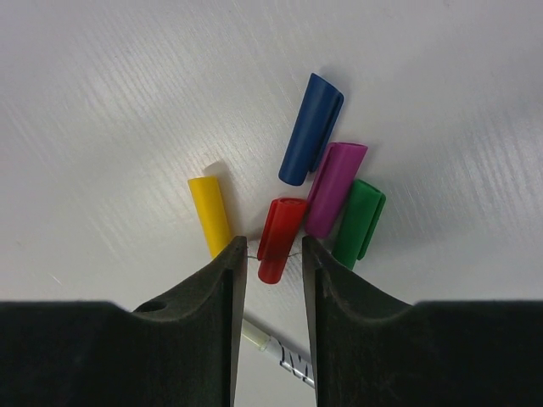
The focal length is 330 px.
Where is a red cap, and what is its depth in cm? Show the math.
Position in the image: (285, 215)
Opposite edges: (263, 234), (292, 243)
Apparent size = √((292 − 263)² + (243 − 234)²) = 30 px
Physical size ≈ 1.4 cm
Depth = focal length × physical size / apparent size = 330 × 1.4 / 30 = 15.4 cm
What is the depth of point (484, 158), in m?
0.124
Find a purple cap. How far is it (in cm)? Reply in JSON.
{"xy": [342, 160], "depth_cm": 12.6}
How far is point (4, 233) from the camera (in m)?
0.181
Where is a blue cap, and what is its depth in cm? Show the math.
Position in the image: (323, 99)
Opposite edges: (295, 185), (328, 83)
Apparent size = √((328 − 295)² + (185 − 83)²) = 107 px
Physical size ≈ 4.0 cm
Depth = focal length × physical size / apparent size = 330 × 4.0 / 107 = 12.3 cm
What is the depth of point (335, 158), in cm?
12.7
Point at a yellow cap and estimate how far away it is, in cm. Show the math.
Position in the image: (206, 195)
Opposite edges: (199, 219), (224, 211)
Apparent size = √((224 − 199)² + (219 − 211)²) = 26 px
Physical size ≈ 1.1 cm
Depth = focal length × physical size / apparent size = 330 × 1.1 / 26 = 14.0 cm
